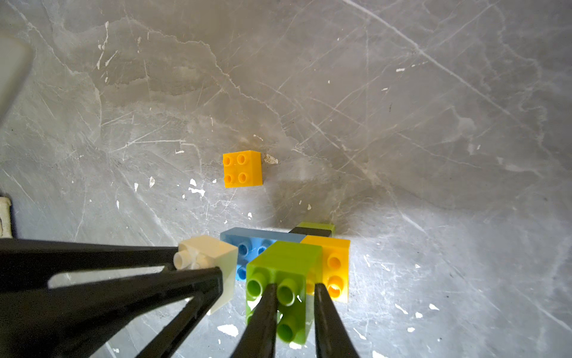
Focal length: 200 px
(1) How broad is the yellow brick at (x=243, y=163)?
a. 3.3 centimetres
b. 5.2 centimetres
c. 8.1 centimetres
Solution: a
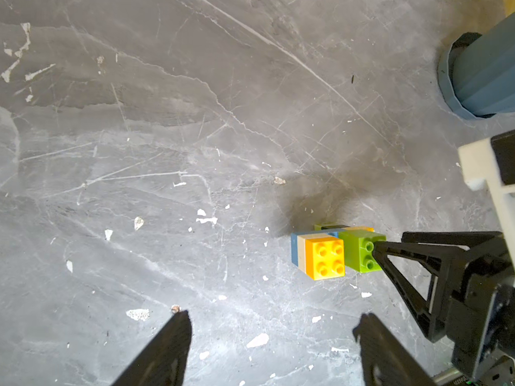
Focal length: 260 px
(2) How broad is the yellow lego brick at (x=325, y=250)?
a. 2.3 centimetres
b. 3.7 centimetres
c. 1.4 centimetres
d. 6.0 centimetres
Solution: b
